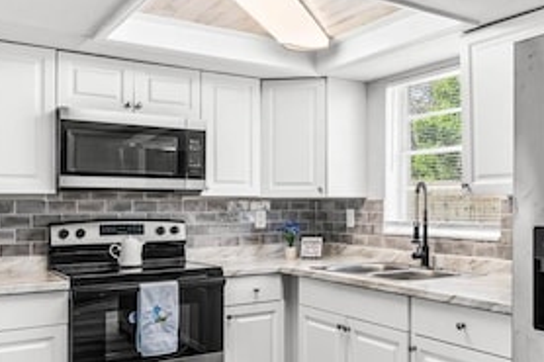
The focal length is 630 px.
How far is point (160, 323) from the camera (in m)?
3.195
